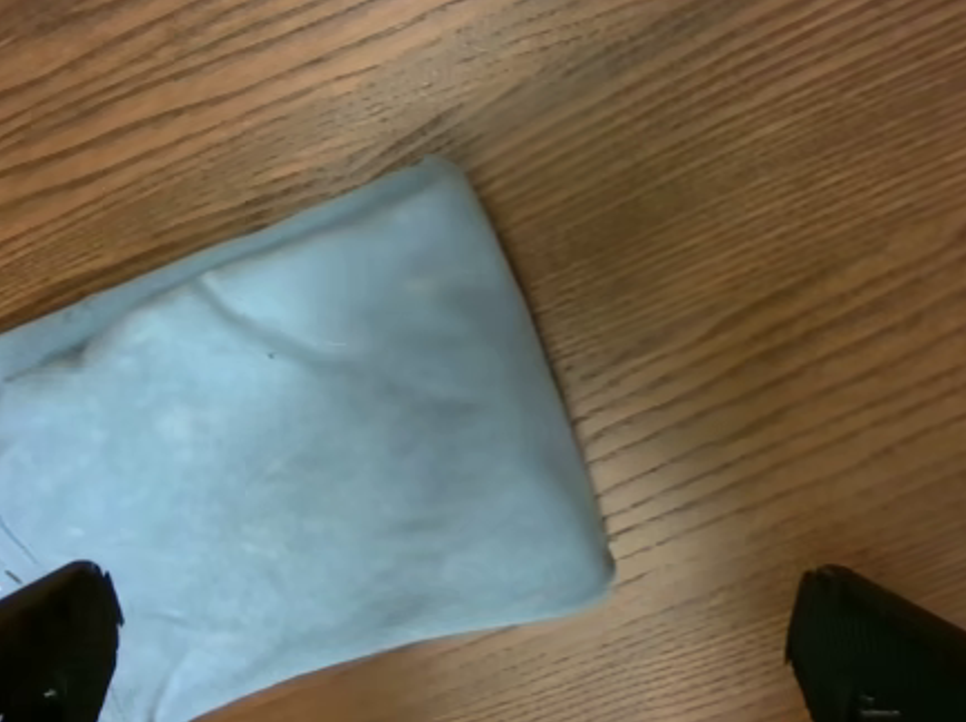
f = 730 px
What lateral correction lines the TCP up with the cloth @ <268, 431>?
Just about 56mm to the left.

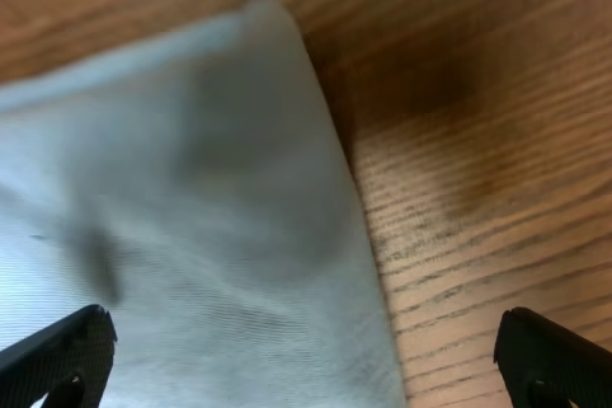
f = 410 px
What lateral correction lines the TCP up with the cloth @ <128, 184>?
Just about 50mm to the left.

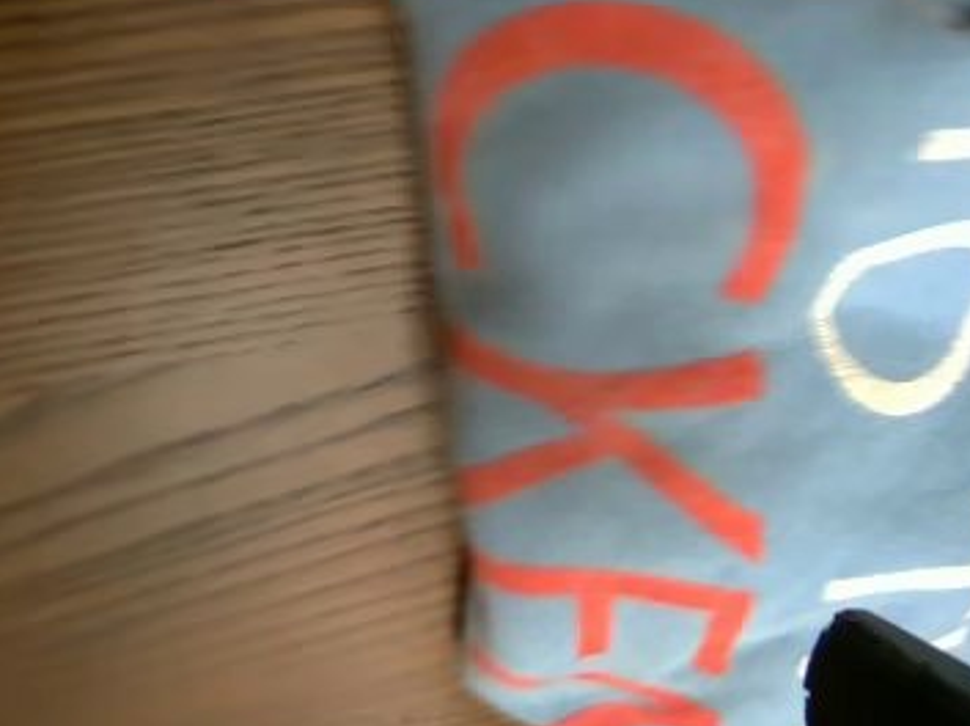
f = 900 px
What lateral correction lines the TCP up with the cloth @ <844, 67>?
Just about 55mm to the right.

